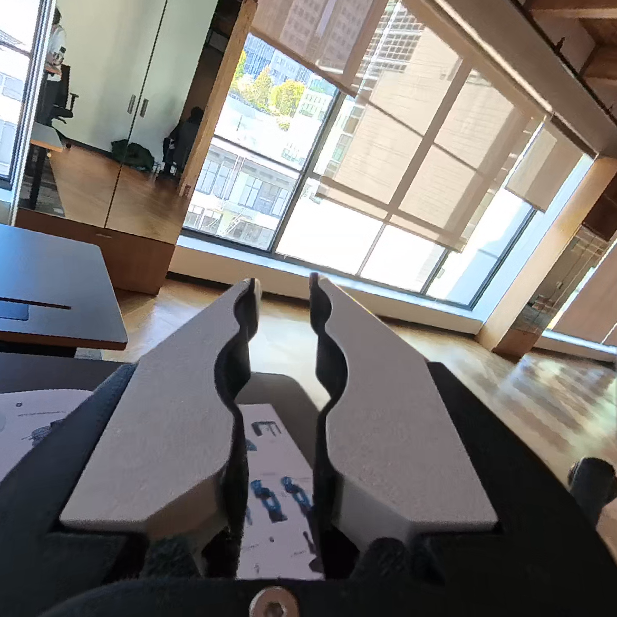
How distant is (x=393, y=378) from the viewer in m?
0.09

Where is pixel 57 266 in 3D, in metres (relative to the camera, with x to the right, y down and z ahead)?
(-0.919, -0.154, 1.509)

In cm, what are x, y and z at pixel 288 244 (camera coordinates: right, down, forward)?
(-21.3, -63.6, 429.7)

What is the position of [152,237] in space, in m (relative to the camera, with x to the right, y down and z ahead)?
(-1.068, -0.482, 2.843)

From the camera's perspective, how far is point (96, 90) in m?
2.29

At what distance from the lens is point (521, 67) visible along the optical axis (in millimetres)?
4036

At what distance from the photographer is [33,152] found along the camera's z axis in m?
2.29

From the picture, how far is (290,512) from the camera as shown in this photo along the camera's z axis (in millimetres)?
432

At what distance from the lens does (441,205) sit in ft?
16.44

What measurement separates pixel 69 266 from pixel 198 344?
170.1 cm

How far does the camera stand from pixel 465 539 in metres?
0.06

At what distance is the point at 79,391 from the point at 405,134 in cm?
442.5

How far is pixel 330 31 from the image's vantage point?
3.38m

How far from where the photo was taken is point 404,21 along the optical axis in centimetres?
366.3
